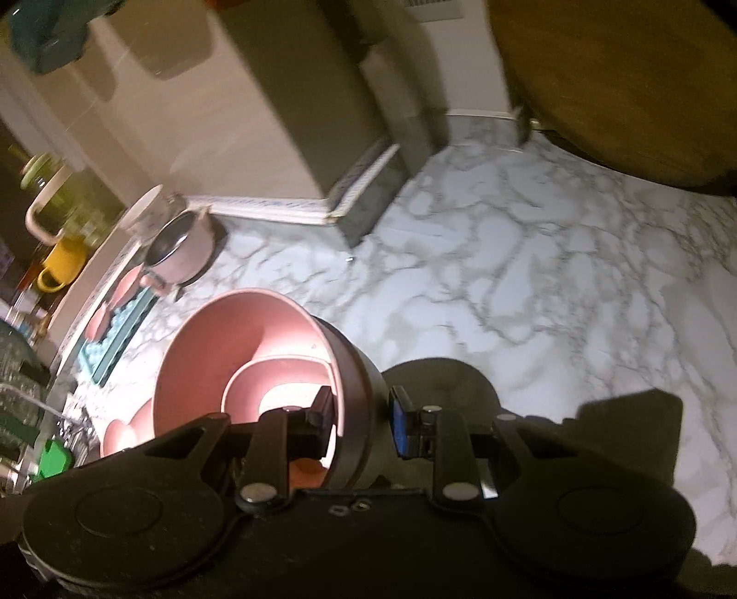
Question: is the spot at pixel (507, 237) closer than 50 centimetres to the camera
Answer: yes

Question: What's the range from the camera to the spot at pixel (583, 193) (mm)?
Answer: 341

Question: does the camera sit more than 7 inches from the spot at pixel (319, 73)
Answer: yes

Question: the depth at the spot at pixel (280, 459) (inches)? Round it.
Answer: 3

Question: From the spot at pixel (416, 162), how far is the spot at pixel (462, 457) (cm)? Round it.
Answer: 46

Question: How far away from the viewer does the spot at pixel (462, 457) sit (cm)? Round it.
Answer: 7

